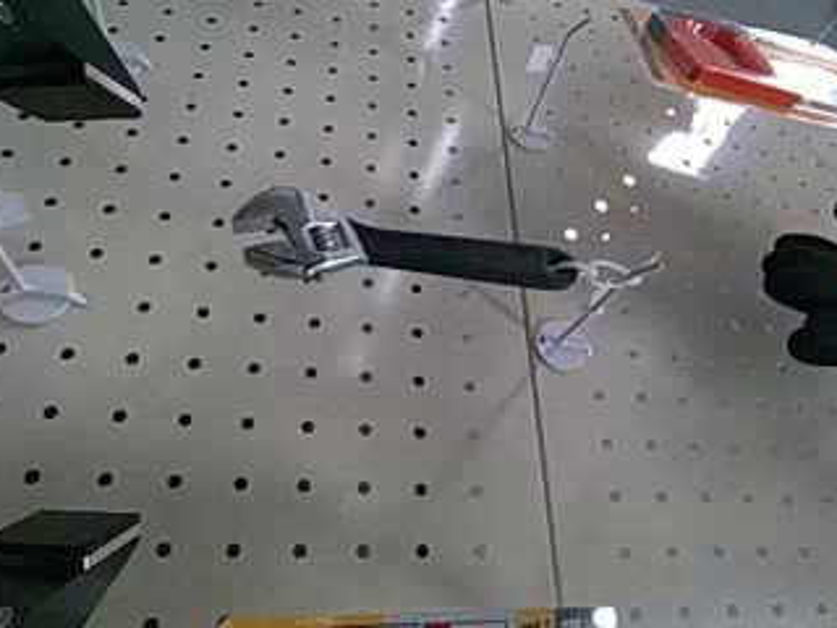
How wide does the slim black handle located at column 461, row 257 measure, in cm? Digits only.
1.8
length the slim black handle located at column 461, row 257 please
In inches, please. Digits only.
3.8
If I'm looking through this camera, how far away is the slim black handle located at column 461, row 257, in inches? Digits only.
9.4
